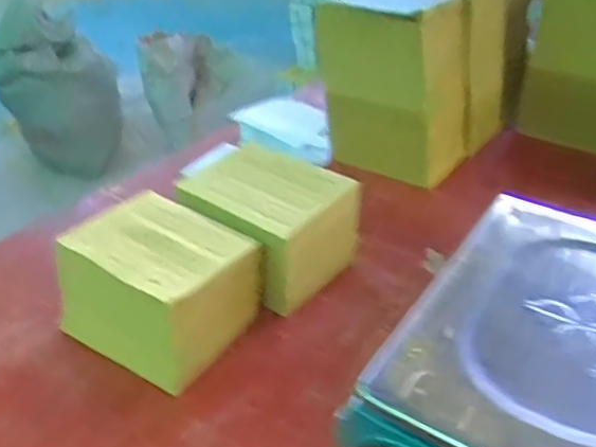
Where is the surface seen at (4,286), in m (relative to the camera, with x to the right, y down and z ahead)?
(-0.316, 0.068, 0.649)

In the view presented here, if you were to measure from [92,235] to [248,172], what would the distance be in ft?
0.562

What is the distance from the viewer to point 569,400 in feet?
1.298

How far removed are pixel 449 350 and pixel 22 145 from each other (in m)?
2.334

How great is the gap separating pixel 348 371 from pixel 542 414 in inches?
7.93

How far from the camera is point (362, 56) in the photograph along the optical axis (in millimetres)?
739

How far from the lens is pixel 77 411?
52.3cm

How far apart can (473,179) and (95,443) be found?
57.0 centimetres

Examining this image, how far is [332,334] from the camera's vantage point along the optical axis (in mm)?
595

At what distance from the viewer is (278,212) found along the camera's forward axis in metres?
0.578

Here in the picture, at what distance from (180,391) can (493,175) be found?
523mm

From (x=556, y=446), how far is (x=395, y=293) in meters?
0.270

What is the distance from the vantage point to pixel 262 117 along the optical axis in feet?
3.036

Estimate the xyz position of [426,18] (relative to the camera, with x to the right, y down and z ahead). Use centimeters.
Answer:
(14.1, -22.6, 65.3)

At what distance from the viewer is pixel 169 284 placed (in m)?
0.511

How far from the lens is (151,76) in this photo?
2.206 m

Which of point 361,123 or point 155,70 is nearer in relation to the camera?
point 361,123

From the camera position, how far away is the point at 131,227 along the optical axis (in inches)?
22.46

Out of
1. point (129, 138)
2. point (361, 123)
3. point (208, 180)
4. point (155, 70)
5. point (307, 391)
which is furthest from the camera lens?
point (129, 138)

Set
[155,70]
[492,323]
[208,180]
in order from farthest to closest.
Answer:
[155,70], [208,180], [492,323]

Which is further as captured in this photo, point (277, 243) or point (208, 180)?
point (208, 180)

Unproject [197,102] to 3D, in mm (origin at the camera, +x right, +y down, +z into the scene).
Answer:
(-381, -460, 2262)

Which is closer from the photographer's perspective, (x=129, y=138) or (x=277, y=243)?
(x=277, y=243)
